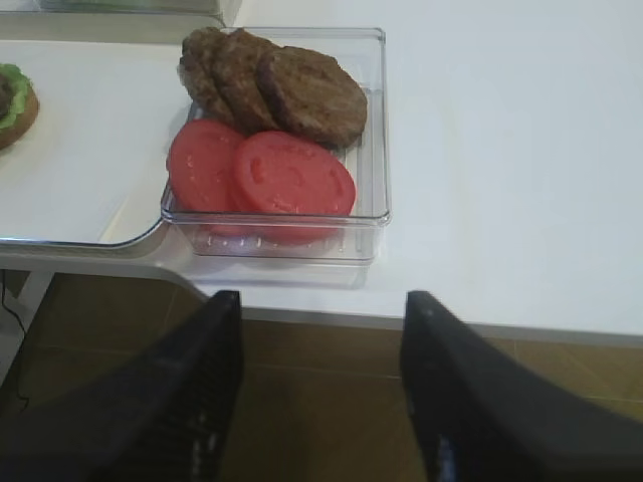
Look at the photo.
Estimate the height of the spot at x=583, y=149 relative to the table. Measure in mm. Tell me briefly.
Relative to the table, the height of the spot at x=583, y=149 is 0 mm.

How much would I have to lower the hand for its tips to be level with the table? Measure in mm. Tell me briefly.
The fingertips are 154 mm off the table.

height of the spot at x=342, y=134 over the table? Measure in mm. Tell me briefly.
Measured up from the table, the spot at x=342, y=134 is at 24 mm.

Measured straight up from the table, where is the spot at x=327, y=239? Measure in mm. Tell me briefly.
Relative to the table, the height of the spot at x=327, y=239 is 17 mm.

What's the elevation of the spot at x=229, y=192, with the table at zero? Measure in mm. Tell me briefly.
The spot at x=229, y=192 is 36 mm above the table.

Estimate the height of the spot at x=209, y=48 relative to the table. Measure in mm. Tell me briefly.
The spot at x=209, y=48 is 71 mm above the table.

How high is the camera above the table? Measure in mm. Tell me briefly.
The camera is 268 mm above the table.

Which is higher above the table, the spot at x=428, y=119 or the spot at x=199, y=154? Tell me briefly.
Of the spot at x=428, y=119 and the spot at x=199, y=154, the spot at x=199, y=154 is higher.

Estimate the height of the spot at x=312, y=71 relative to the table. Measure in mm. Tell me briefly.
Relative to the table, the height of the spot at x=312, y=71 is 44 mm.

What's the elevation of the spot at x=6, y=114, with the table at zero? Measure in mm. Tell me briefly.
Measured up from the table, the spot at x=6, y=114 is at 24 mm.

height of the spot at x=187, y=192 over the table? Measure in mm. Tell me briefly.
Relative to the table, the height of the spot at x=187, y=192 is 48 mm.

